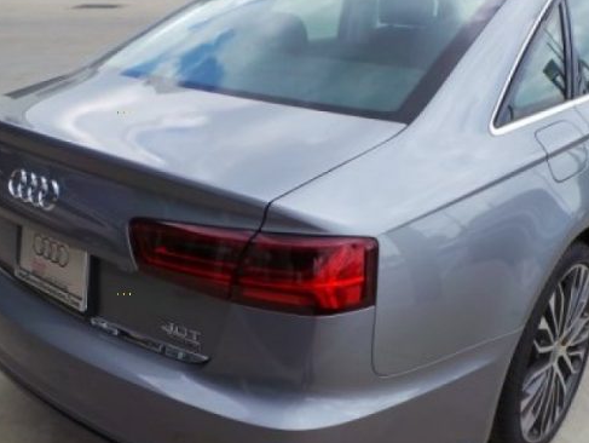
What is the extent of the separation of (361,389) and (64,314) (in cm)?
83

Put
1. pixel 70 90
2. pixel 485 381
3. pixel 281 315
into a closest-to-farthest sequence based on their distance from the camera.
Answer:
pixel 281 315, pixel 485 381, pixel 70 90

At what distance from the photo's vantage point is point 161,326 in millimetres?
1759

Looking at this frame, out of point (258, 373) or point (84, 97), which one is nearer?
point (258, 373)

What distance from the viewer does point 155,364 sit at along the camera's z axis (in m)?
1.77

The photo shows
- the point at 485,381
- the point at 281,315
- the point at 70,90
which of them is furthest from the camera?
the point at 70,90

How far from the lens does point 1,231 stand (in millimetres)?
2163

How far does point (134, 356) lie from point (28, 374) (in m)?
0.48

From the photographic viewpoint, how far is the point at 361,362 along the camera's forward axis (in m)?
1.63

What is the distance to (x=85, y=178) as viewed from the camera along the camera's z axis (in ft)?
5.93

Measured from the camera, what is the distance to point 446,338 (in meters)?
1.77

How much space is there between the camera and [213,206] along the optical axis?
162cm

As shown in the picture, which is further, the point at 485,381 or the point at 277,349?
the point at 485,381

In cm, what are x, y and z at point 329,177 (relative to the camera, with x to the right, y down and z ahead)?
(8, -10, 166)

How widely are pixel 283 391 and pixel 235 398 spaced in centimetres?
11

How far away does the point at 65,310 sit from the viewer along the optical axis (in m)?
1.98

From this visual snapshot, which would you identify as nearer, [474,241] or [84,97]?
[474,241]

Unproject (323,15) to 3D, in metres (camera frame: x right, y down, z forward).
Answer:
(0.10, -0.72, 2.57)

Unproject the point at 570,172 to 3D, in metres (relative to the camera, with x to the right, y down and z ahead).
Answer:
(0.83, -0.15, 2.14)

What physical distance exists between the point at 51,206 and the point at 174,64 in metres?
0.78

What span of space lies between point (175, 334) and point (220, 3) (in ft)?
5.14

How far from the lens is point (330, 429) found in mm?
1621

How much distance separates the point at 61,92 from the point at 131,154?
678 millimetres
